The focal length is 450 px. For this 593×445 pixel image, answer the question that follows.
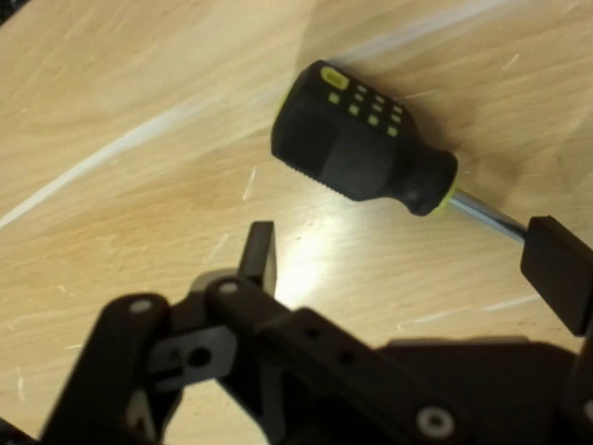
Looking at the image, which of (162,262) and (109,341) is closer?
(109,341)

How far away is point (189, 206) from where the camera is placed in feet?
0.703

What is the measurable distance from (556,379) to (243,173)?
0.147 metres

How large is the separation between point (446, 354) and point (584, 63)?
10.5cm

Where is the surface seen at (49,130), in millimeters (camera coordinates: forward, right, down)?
(208, -107, -40)

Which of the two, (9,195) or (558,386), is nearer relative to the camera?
(558,386)

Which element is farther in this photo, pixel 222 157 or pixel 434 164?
pixel 222 157

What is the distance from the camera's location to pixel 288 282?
0.231m

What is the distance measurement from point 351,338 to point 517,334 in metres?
0.158

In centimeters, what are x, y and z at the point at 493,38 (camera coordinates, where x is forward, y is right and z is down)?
(13.6, 6.1, -5.7)

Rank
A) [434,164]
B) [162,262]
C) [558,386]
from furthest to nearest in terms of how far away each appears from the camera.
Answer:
[162,262]
[434,164]
[558,386]

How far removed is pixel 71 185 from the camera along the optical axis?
0.748ft

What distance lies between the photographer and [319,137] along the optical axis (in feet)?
0.455

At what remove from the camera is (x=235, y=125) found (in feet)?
0.588

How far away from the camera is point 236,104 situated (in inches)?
6.81

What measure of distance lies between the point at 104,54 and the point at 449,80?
12.5 centimetres

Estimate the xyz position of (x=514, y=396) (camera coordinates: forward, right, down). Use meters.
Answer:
(0.077, 0.039, 0.031)

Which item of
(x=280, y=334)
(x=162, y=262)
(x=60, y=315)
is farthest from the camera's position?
(x=60, y=315)

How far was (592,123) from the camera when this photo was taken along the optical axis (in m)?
0.143

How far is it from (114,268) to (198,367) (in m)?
0.166

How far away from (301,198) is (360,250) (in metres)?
0.037

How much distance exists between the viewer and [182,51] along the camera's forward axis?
16.5cm

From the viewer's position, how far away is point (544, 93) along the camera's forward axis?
141mm
